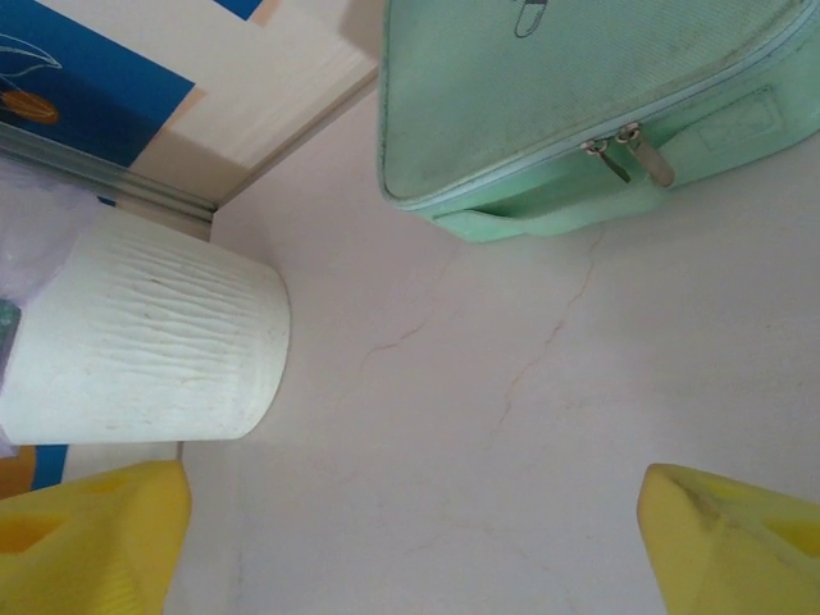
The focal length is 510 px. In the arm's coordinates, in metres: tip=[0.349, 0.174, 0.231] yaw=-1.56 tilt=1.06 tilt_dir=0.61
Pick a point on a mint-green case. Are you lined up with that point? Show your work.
Mint-green case: at (577, 104)
Going straight down, the gripper lands at: (735, 485)
Error right in the image ≈ -0.014 m
Error up in the image ≈ 0.176 m
Image right, in the arm's axes = (cos(yaw), sin(yaw)) = (cos(-1.56), sin(-1.56)) = (0.011, -1.000)
Image up, in the arm's axes = (-sin(yaw), cos(yaw)) = (1.000, 0.011)
Move = error right · image right + error up · image up = -0.014 · (0.011, -1.000) + 0.176 · (1.000, 0.011) = (0.176, 0.016) m
Goal = tip + move = (0.349, 0.174) + (0.176, 0.016) = (0.525, 0.190) m
Distance to move = √(0.176² + 0.016²) = 0.177 m
Lined up (within 0.02 m)? 0.177 ≥ 0.02, so no
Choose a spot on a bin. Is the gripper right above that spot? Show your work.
Bin: at (142, 347)
Going straight down, the gripper lands at: (735, 485)
Error right in the image ≈ -0.402 m
Error up in the image ≈ 0.111 m
Image right, in the arm's axes = (cos(yaw), sin(yaw)) = (cos(-1.56), sin(-1.56)) = (0.011, -1.000)
Image up, in the arm's axes = (-sin(yaw), cos(yaw)) = (1.000, 0.011)
Move = error right · image right + error up · image up = -0.402 · (0.011, -1.000) + 0.111 · (1.000, 0.011) = (0.107, 0.403) m
Goal = tip + move = (0.349, 0.174) + (0.107, 0.403) = (0.456, 0.577) m
Distance to move = √(0.107² + 0.403²) = 0.417 m
Lined up (within 0.02 m)? 0.417 ≥ 0.02, so no
